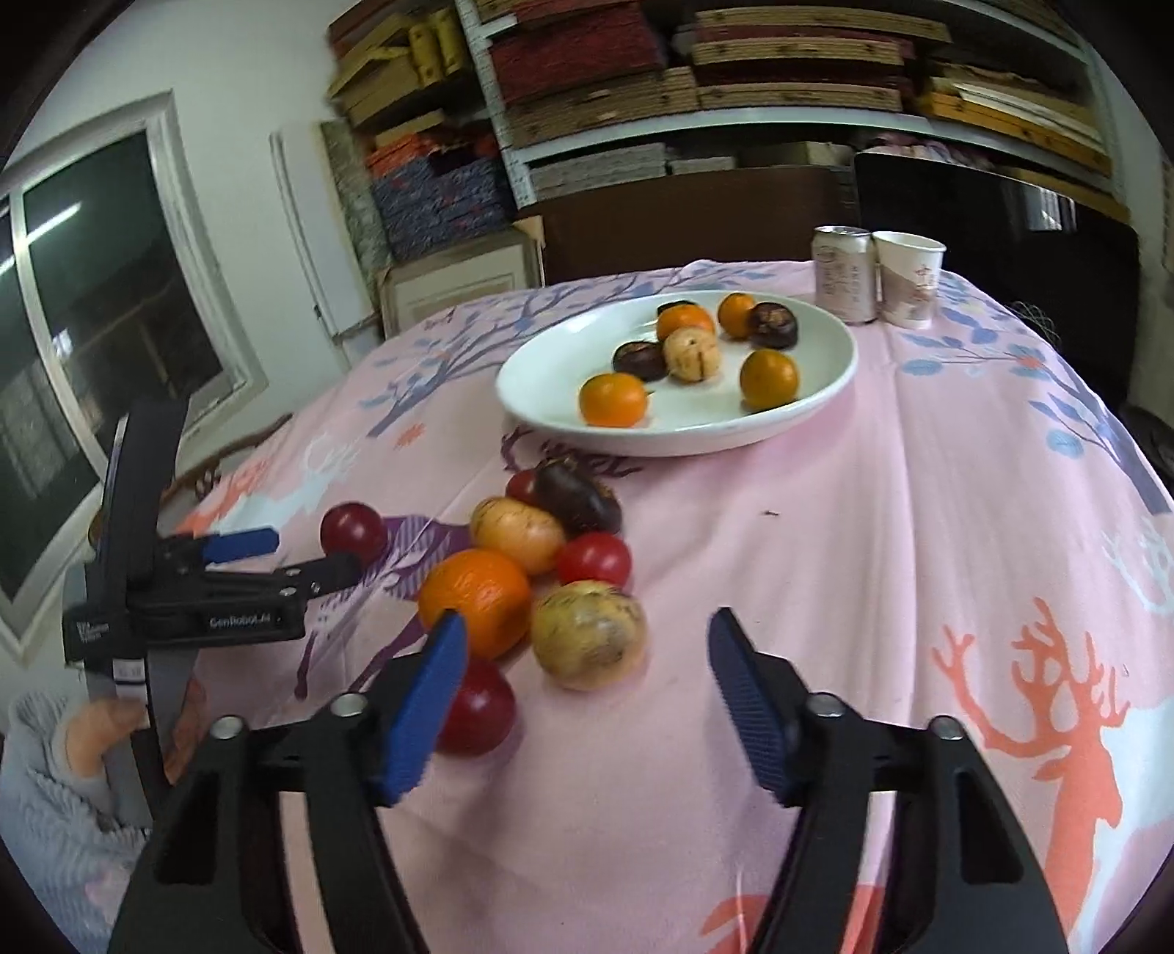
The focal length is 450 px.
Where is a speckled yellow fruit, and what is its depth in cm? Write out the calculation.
Pixel: (588, 634)
Edges: (534, 652), (643, 616)
Apparent size = √((643 − 534)² + (652 − 616)²) = 115 px
Real size ≈ 3.9 cm
Distance = focal length × real size / apparent size = 450 × 3.9 / 115 = 15.3 cm
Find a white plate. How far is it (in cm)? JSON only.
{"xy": [552, 372], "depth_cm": 35.6}
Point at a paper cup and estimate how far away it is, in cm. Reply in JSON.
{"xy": [907, 260], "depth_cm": 28.1}
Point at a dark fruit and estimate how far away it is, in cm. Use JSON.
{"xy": [772, 323], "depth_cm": 30.9}
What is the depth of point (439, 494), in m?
0.283
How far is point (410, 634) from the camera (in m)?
0.199
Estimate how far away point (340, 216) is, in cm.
118.3
